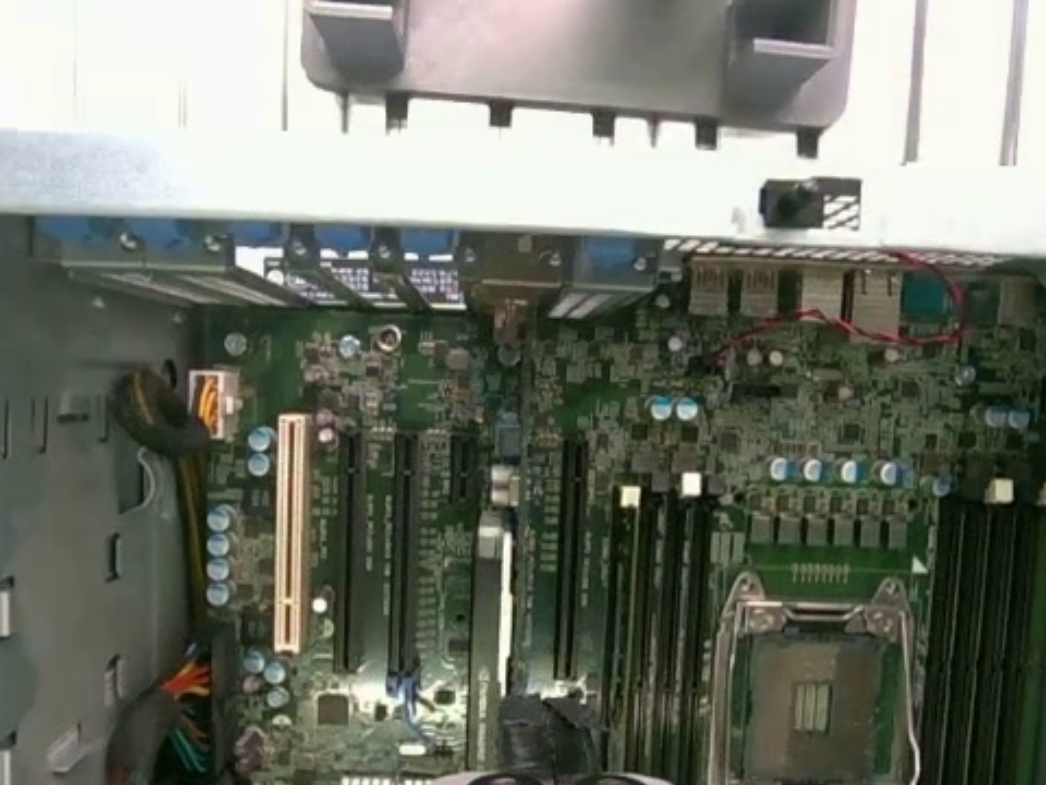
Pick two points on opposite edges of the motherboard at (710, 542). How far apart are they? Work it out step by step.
Real size ≈ 30.8 cm
Edges: (209, 526), (1037, 554)
Apparent size = √((1037 − 209)² + (554 − 526)²) = 828 px
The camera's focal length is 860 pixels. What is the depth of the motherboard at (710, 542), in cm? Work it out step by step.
Distance from the camera = focal length × real size / apparent size = 860 × 30.8 / 828 = 32.0 cm
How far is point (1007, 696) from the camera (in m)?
0.326
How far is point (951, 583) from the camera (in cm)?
32.0
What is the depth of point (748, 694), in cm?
32.5
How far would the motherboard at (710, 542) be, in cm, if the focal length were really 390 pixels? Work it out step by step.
Distance from the camera = focal length × real size / apparent size = 390 × 30.8 / 828 = 14.5 cm
